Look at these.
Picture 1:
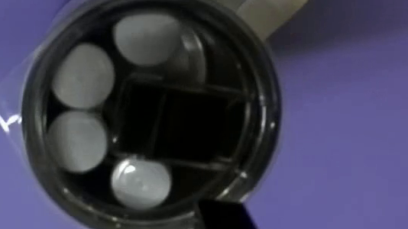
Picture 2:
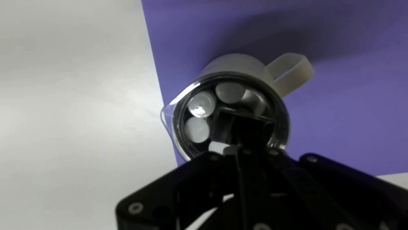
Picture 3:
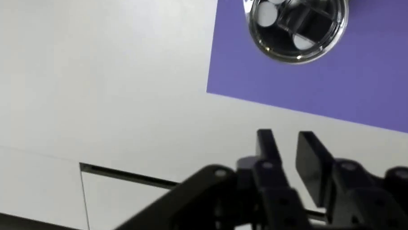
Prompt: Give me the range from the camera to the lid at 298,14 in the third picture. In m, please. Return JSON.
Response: {"result_m": 0.283}

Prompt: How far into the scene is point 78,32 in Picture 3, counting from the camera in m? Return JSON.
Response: {"result_m": 0.445}

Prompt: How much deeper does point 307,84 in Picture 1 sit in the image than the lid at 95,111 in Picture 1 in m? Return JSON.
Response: {"result_m": 0.108}

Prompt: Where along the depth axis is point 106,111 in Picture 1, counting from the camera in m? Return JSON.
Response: {"result_m": 0.189}

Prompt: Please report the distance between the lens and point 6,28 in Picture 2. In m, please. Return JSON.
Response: {"result_m": 0.240}

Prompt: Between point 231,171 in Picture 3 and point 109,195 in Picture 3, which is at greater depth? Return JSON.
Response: {"result": "point 109,195 in Picture 3"}

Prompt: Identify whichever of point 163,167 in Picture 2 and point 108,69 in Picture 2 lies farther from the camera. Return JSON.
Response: {"result": "point 163,167 in Picture 2"}

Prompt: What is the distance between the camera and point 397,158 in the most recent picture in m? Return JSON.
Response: {"result_m": 0.443}

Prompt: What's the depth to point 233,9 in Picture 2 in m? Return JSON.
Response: {"result_m": 0.233}

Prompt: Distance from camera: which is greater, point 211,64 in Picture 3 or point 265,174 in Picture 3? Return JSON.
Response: {"result": "point 211,64 in Picture 3"}

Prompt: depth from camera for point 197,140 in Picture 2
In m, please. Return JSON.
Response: {"result_m": 0.182}

